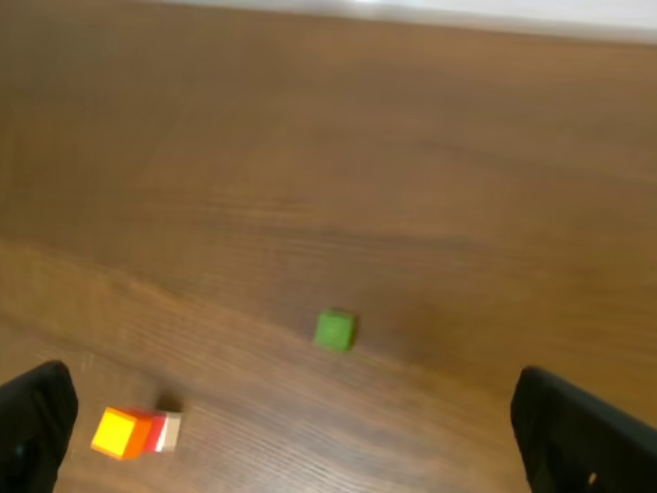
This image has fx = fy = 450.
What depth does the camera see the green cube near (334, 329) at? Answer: 36.7 centimetres.
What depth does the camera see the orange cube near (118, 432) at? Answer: 30.0 centimetres.
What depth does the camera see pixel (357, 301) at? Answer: 40.2 centimetres.
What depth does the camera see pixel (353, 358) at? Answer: 38.1 centimetres.
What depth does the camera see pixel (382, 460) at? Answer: 34.7 centimetres.
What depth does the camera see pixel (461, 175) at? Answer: 44.2 centimetres.
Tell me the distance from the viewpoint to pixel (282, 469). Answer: 35.0 centimetres.
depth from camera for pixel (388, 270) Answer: 41.2 centimetres.
